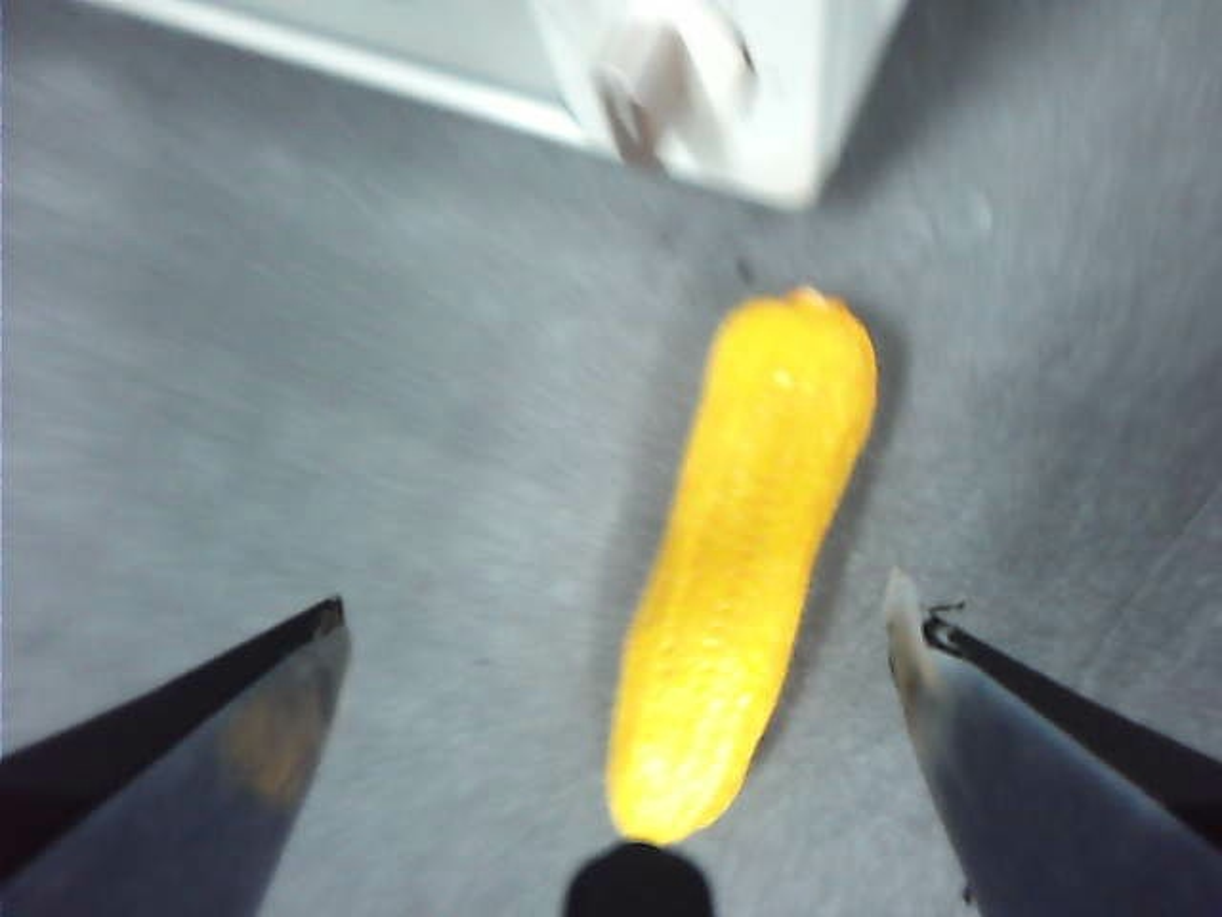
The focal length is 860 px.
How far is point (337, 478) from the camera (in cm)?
25.1
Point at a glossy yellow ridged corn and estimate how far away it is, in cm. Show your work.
Location: (787, 402)
Edges: (657, 844), (817, 295)
Size in pixels = sqrt((817 - 657)^2 + (844 - 295)^2) = 572 px
Real size ≈ 13.1 cm
Depth = focal length * real size / size in pixels = 860 * 13.1 / 572 = 19.7 cm
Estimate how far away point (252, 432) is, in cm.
25.9
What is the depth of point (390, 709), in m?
0.235
